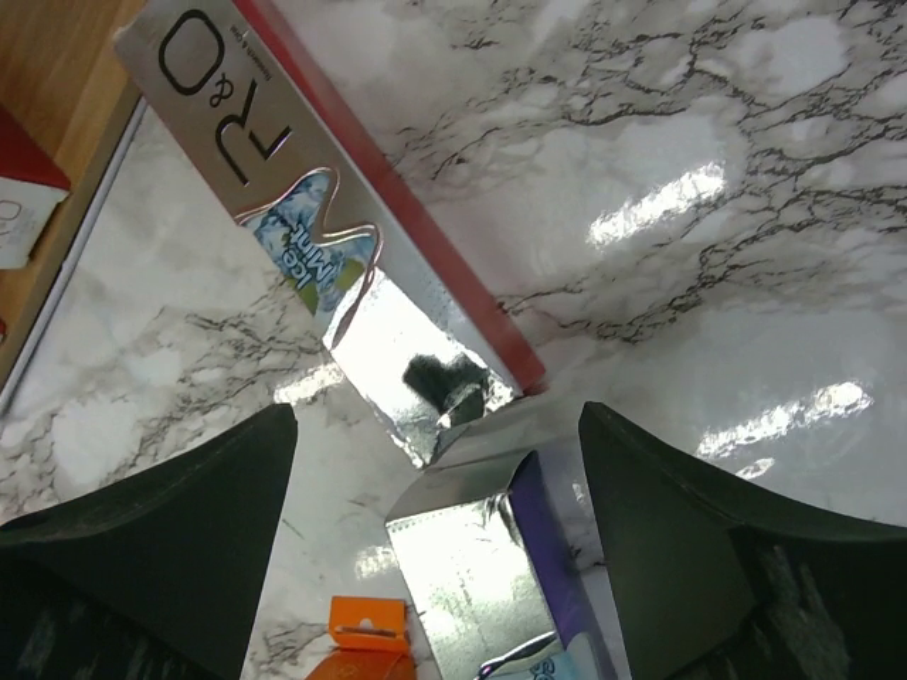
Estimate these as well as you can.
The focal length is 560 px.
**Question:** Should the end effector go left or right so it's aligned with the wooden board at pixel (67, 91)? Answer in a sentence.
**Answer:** With respect to the fingers, the wooden board at pixel (67, 91) is located on the left.

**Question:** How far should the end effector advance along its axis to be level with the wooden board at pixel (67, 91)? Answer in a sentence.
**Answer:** Along where the gripper points, the separation between its tips and the wooden board at pixel (67, 91) is 0.157 m.

